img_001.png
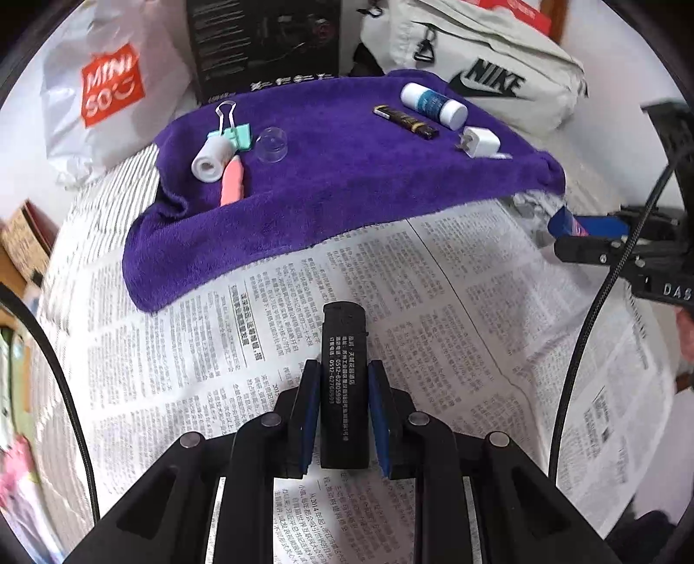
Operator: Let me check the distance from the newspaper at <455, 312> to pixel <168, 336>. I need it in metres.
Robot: Roughly 0.166 m
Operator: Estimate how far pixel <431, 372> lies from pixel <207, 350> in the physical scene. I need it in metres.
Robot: Roughly 0.116 m
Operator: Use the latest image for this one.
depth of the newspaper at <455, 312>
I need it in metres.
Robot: Roughly 0.141 m
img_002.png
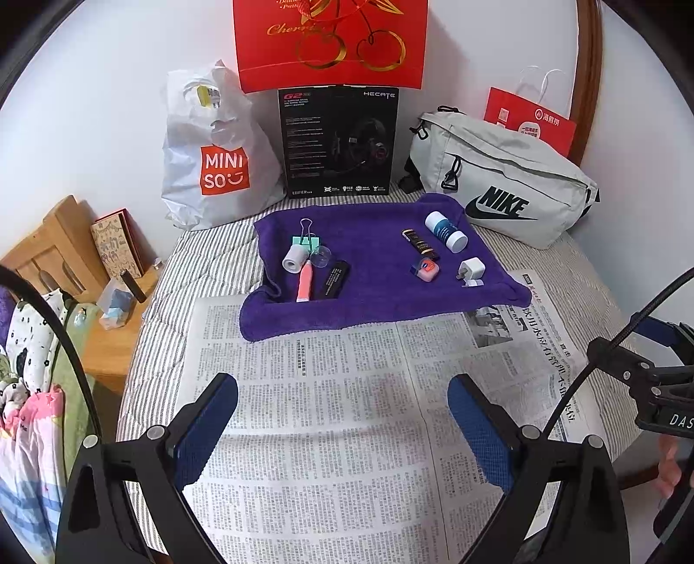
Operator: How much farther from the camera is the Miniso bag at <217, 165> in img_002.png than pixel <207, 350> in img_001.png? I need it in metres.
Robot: 0.228 m
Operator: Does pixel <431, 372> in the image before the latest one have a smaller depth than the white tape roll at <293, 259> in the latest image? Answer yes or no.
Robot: Yes
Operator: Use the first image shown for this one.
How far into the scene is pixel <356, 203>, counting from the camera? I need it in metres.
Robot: Roughly 0.150 m
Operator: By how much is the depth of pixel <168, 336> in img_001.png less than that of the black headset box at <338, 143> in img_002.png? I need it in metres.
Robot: 0.299 m
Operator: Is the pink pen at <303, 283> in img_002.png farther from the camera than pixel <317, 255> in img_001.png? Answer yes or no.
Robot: Yes
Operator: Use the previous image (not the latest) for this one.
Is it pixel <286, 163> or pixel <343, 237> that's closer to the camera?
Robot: Pixel <343, 237>
